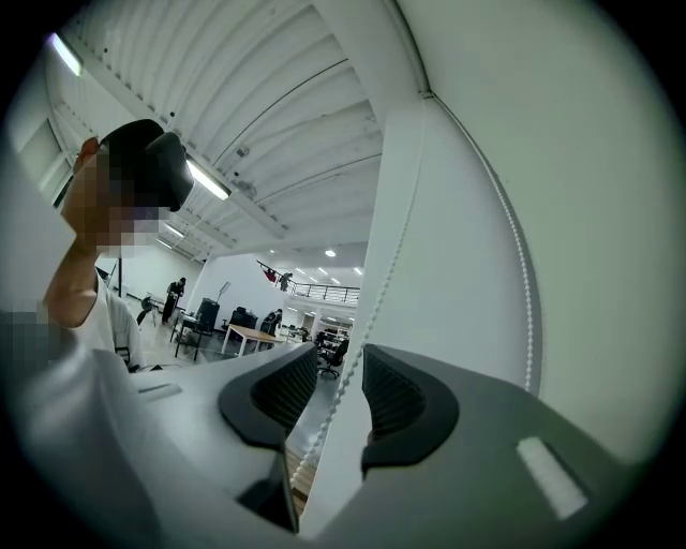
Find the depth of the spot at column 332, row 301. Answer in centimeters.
about 451.9 cm

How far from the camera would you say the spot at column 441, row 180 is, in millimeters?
about 226 mm

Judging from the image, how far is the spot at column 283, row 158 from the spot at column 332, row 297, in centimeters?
about 374.3 cm

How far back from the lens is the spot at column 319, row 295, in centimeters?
about 454.8 cm

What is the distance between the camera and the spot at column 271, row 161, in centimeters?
about 129.2 cm

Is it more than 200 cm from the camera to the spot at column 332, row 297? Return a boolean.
true

